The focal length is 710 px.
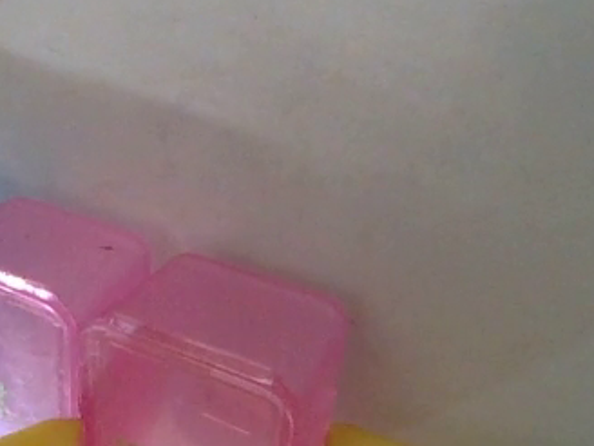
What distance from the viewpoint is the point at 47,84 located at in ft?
0.353

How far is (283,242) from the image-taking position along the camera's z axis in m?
0.099

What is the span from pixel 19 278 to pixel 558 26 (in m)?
0.071

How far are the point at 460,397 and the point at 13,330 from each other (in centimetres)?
5.8

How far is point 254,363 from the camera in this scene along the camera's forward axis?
3.15 inches

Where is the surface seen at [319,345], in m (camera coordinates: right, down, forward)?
(0.002, 0.014, 0.086)

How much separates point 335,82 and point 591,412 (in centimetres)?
5.0

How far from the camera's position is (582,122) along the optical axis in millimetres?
84

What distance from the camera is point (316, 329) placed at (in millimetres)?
89

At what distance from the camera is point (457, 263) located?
92mm

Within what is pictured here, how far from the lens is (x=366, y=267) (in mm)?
96

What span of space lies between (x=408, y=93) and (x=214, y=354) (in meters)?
0.039

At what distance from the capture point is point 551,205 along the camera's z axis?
8.7 cm

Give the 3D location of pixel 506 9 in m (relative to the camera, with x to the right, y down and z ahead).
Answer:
(0.023, -0.024, 0.084)

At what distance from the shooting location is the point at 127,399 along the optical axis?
0.084m

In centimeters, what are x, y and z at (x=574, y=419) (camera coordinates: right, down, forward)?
(3.3, 2.4, 9.1)
